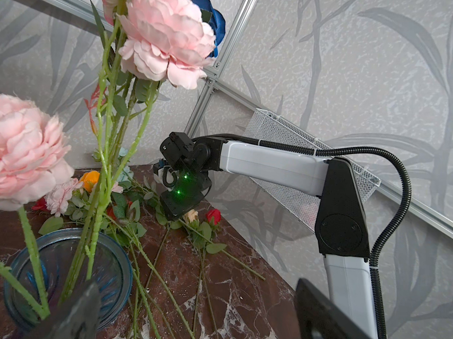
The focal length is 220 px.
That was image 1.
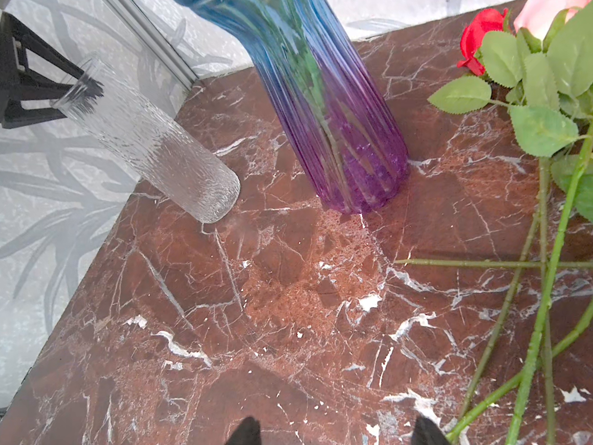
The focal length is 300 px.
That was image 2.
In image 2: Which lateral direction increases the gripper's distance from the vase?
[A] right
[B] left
A
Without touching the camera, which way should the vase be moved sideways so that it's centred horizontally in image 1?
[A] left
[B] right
B
